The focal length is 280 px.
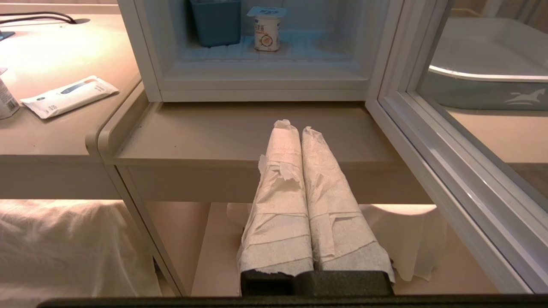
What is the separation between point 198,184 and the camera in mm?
398

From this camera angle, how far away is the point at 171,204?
0.568m

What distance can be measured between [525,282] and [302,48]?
17.43 inches

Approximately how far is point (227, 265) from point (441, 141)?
65.0cm

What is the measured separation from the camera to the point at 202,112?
442 mm

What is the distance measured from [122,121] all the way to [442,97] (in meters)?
0.494

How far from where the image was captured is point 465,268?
0.762m

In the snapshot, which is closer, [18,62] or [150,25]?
[150,25]

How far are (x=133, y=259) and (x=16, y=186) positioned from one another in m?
0.346

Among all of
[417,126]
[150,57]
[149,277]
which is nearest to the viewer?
[417,126]

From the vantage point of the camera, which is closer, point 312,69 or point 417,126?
point 417,126

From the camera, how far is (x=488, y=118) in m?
0.438

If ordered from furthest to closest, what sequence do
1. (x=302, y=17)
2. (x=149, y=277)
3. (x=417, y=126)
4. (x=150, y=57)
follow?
(x=149, y=277) > (x=302, y=17) > (x=150, y=57) > (x=417, y=126)

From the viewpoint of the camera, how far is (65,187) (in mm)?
408

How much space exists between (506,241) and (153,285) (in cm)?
73.9

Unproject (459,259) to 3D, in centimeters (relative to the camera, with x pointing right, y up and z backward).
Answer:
(52.4, -29.7, -78.1)

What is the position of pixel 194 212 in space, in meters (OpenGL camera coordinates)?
(-0.208, -0.150, -0.722)

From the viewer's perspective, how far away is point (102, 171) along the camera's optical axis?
15.30 inches

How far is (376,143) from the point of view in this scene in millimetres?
393

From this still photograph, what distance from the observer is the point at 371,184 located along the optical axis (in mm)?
397

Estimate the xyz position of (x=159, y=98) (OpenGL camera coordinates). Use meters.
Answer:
(-0.180, 0.088, -0.434)

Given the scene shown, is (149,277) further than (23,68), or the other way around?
(149,277)

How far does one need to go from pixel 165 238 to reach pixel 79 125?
10.09 inches
